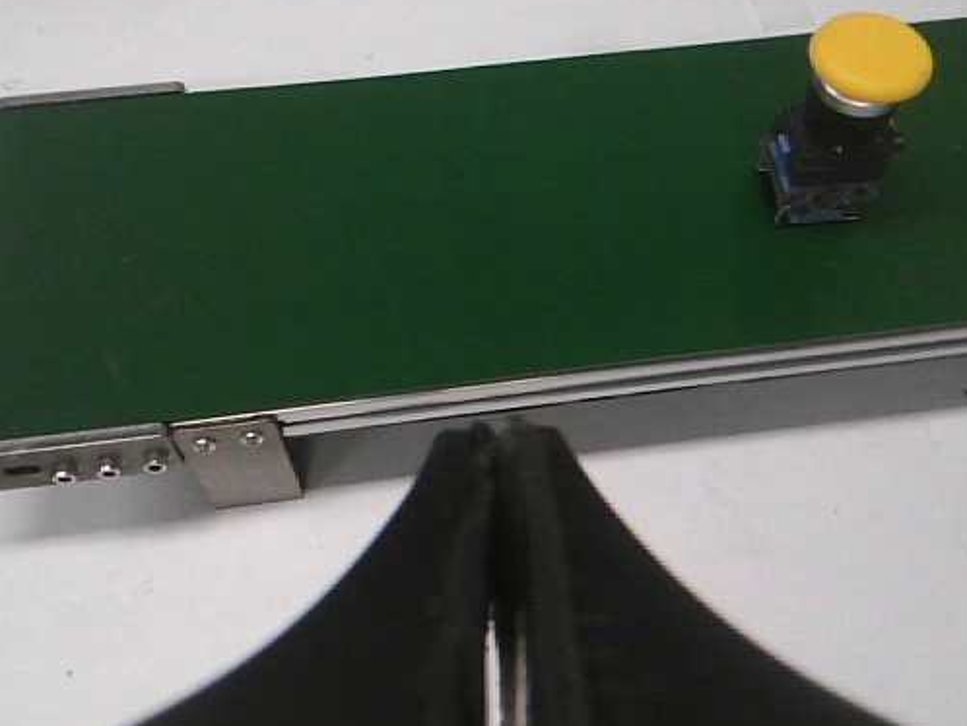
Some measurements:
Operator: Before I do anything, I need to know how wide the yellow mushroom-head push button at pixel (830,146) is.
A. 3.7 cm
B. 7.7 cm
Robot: A
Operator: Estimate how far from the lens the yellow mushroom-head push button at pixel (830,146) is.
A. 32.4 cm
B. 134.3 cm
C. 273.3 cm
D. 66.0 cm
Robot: A
